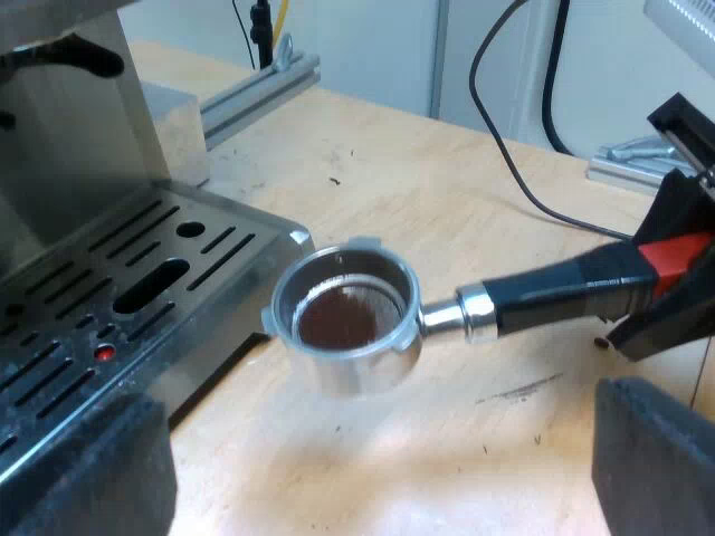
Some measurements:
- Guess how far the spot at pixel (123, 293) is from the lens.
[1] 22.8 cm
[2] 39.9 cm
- [2] 39.9 cm
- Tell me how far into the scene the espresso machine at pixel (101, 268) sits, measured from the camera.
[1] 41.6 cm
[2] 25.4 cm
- [1] 41.6 cm
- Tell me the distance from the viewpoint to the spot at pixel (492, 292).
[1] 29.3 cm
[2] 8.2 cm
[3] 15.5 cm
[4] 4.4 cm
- [1] 29.3 cm
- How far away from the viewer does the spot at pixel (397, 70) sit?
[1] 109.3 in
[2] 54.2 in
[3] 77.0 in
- [2] 54.2 in
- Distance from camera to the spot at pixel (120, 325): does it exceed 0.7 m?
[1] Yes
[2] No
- [2] No
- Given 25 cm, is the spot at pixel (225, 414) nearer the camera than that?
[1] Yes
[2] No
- [2] No
